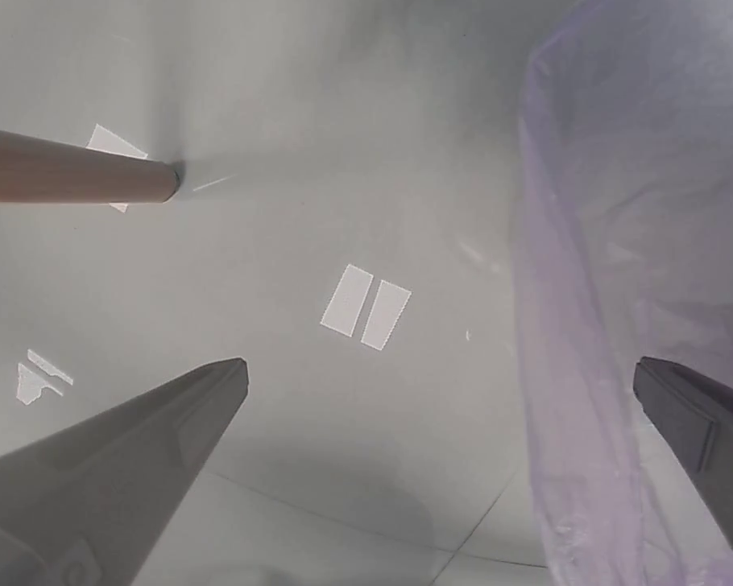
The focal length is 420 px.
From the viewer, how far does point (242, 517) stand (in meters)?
0.364

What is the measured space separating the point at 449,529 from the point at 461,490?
0.155ft

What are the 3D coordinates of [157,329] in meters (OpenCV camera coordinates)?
(-0.158, 0.034, 0.314)

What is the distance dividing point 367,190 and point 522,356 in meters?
0.176

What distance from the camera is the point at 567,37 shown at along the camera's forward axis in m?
0.240

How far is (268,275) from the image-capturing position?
0.986 feet

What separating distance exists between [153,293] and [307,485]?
19.5 centimetres

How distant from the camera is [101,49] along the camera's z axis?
254 millimetres

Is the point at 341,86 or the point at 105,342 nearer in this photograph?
the point at 341,86

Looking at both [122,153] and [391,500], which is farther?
[391,500]

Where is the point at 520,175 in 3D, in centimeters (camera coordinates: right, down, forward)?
(11.1, -8.1, 27.7)

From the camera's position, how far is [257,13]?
0.804 ft

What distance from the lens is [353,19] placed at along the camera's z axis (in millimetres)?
245

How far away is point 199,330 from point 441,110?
0.239m

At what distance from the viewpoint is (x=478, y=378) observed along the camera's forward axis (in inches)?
12.81

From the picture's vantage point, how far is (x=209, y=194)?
0.933 feet

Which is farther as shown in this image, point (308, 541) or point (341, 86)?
point (308, 541)

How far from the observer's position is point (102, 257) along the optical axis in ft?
0.983

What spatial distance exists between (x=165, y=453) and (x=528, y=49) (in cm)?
30.5

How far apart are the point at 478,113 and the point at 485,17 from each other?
72 millimetres

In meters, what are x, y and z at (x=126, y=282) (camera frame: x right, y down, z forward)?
(-0.181, 0.000, 0.304)
